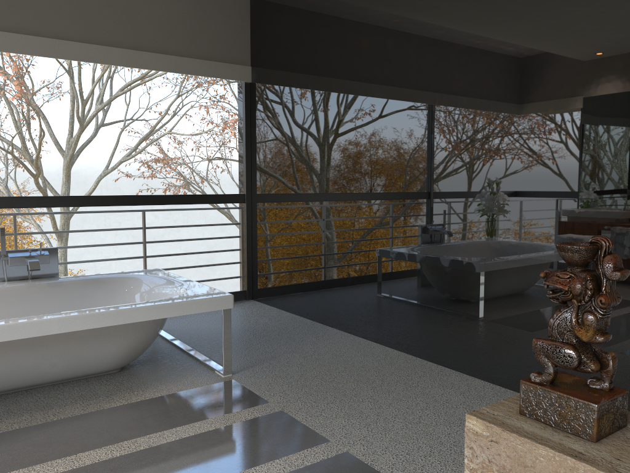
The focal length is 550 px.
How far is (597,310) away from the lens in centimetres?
104

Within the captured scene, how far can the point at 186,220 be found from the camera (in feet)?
22.7

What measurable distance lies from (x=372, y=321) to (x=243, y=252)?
576cm

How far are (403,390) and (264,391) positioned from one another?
80 centimetres

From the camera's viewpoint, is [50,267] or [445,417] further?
[50,267]

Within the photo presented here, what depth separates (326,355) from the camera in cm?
377

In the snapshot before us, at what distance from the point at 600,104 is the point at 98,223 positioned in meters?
5.24

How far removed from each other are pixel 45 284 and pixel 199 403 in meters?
1.60

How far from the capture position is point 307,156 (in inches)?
184

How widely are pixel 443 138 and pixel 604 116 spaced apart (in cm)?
100

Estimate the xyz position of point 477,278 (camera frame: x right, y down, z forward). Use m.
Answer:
(0.97, 0.28, 3.28)

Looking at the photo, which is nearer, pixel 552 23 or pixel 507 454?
pixel 507 454

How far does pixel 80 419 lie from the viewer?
9.00ft

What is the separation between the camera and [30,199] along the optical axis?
14.3 ft

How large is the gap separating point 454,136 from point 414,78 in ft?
1.76

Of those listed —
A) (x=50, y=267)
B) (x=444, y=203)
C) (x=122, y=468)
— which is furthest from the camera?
(x=50, y=267)

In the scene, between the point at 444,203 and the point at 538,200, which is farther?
the point at 444,203

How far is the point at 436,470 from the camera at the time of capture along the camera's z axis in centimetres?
225

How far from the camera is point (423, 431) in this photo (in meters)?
2.60

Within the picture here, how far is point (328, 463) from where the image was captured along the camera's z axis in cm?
230

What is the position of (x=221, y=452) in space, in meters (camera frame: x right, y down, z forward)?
(-0.41, 0.97, 2.40)

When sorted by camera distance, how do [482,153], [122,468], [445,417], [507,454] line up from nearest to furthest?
1. [507,454]
2. [122,468]
3. [445,417]
4. [482,153]

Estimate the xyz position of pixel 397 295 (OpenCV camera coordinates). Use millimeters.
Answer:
(579, 453, 3846)
